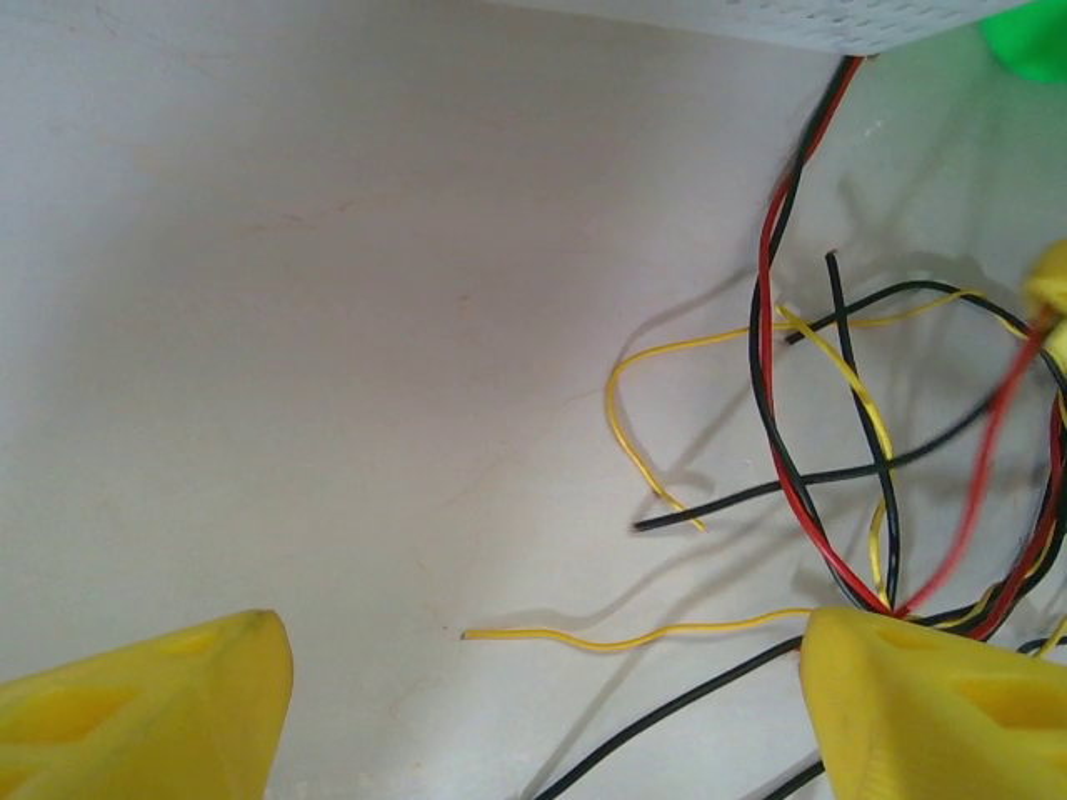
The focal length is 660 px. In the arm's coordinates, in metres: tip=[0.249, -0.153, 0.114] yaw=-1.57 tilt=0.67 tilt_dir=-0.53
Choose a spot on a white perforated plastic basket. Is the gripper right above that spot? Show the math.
White perforated plastic basket: at (839, 25)
Going straight down, the gripper lands at: (414, 562)
Gap right in the picture: about 0.131 m
Gap up in the picture: about 0.171 m
Picture right, in the arm's axes = (cos(yaw), sin(yaw)) = (cos(-1.57), sin(-1.57)) = (0.001, -1.000)
Picture up, in the arm's axes = (-sin(yaw), cos(yaw)) = (1.000, 0.001)
Move = gap right * picture right + gap up * picture up = 0.131 * (0.001, -1.000) + 0.171 * (1.000, 0.001) = (0.171, -0.131) m
Target = tip + move = (0.249, -0.153) + (0.171, -0.131) = (0.420, -0.284) m
Length of the move = sqrt(0.171^2 + (-0.131)^2) = 0.215 m
Lined up (within 0.02 m)? 0.215 >= 0.02, so no
